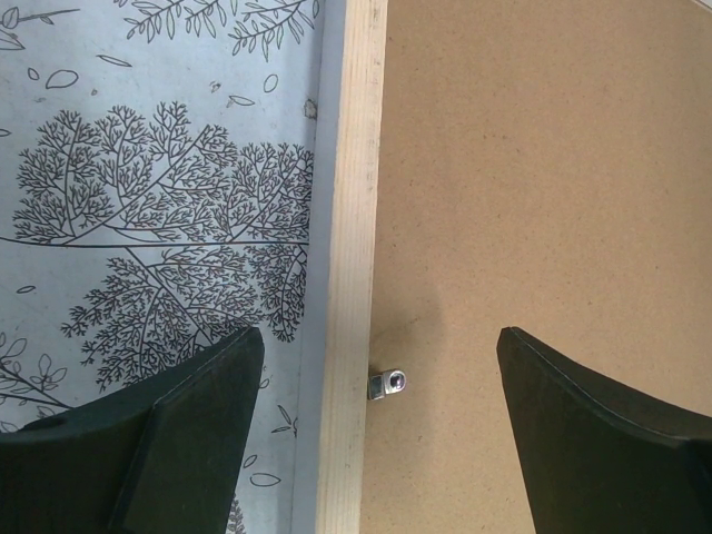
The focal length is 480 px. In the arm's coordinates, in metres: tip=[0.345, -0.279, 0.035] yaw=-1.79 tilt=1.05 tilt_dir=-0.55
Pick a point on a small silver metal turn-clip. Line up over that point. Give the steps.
Small silver metal turn-clip: pixel (388, 383)
Where the gripper would land: (353, 330)
Offset right in the picture ≈ 0.014 m
Offset up in the picture ≈ -0.020 m
Picture right, in the arm's axes = (cos(yaw), sin(yaw)) = (cos(-1.79), sin(-1.79)) = (-0.217, -0.976)
Picture up, in the arm's axes = (-sin(yaw), cos(yaw)) = (0.976, -0.217)
Move = offset right × picture right + offset up × picture up = 0.014 × (-0.217, -0.976) + (-0.020) × (0.976, -0.217) = (-0.023, -0.009) m
Target = tip + move = (0.345, -0.279) + (-0.023, -0.009) = (0.322, -0.288) m
Length of the move = √((-0.023)² + (-0.009)²) = 0.025 m
Lined up before the move (within 0.02 m)? 0.025 ≥ 0.02, so no
